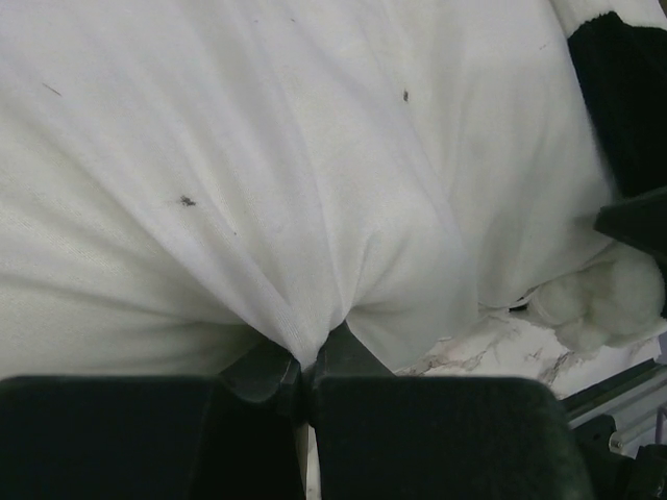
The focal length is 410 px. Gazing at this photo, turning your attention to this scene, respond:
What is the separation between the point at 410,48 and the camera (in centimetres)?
18.3

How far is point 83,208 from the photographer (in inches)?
3.75

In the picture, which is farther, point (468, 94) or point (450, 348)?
point (450, 348)

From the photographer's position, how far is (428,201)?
140mm

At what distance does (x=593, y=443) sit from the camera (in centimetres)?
48.8

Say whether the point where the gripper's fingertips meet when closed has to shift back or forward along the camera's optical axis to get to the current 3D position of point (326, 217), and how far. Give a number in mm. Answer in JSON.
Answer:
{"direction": "back", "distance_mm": 32}

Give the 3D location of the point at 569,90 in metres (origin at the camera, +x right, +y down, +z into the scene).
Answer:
(0.120, -0.085, 0.208)

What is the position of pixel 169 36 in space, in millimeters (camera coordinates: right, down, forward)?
(-47, -61, 112)

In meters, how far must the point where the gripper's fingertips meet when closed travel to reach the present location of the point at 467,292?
0.071

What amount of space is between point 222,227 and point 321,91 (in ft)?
0.197

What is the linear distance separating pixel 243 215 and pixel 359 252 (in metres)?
0.035

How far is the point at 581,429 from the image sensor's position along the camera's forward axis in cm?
48.3

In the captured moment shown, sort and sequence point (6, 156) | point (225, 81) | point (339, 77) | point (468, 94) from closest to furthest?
point (6, 156)
point (225, 81)
point (339, 77)
point (468, 94)

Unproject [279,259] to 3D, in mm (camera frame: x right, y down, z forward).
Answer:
(-15, 1, 104)

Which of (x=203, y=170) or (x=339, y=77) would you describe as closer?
(x=203, y=170)

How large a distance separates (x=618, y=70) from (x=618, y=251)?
99 mm

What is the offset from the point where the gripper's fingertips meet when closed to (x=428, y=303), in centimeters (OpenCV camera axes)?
(4.1, 0.0, 0.5)

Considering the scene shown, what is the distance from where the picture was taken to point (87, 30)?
105 mm

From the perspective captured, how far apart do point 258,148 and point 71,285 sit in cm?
5.7

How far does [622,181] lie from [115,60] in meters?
0.251

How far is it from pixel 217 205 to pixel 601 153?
0.219m

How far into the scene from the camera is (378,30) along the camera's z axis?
0.570 feet

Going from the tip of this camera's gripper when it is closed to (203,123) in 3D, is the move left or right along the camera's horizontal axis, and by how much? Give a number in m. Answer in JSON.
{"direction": "left", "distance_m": 0.028}

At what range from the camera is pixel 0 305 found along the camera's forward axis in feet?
0.302

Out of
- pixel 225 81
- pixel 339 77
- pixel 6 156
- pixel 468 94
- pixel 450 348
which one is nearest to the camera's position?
pixel 6 156

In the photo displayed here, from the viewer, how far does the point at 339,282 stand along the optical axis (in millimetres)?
114

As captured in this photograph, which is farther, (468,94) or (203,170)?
(468,94)
